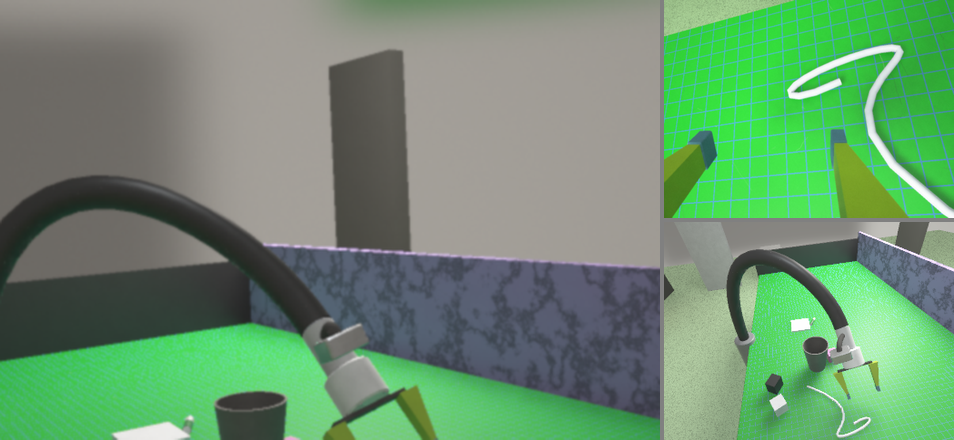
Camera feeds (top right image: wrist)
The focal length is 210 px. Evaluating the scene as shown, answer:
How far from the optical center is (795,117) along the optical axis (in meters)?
0.192

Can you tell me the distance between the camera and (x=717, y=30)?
0.833 feet

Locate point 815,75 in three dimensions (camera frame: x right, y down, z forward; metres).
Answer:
(0.006, -0.031, 0.196)

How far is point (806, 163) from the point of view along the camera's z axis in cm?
17.7

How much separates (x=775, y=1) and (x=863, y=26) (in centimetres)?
110.4

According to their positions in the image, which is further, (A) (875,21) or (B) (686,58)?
(B) (686,58)

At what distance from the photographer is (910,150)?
0.160 m

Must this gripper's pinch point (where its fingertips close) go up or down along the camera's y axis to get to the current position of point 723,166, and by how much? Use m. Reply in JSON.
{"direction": "down", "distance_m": 0.029}

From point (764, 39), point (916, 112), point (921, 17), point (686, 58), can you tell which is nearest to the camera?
point (916, 112)

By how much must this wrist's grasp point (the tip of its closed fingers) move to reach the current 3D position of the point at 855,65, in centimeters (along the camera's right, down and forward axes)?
(6.7, -6.2, 5.0)

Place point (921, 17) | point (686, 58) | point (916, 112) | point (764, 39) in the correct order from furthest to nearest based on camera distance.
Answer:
1. point (686, 58)
2. point (764, 39)
3. point (921, 17)
4. point (916, 112)

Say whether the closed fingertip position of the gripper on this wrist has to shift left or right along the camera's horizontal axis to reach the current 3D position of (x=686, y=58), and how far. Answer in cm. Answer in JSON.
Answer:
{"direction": "left", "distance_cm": 11.9}

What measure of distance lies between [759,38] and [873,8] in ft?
0.394

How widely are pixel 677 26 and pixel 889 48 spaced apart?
4.853ft

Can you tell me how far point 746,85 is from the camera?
21.7cm

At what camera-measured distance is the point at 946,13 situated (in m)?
0.187

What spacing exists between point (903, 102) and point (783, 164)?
11.1 cm

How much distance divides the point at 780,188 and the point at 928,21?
192 mm

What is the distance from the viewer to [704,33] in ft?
0.844

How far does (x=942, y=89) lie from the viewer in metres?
0.168

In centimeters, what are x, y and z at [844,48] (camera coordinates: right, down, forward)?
(3.4, -5.6, 20.1)

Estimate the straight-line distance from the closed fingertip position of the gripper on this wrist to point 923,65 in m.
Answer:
0.137

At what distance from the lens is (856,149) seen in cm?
17.0

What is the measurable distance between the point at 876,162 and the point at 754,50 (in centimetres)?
16.3

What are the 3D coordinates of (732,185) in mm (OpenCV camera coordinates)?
(-66, 66, 187)

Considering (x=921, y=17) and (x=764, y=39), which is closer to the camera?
(x=921, y=17)
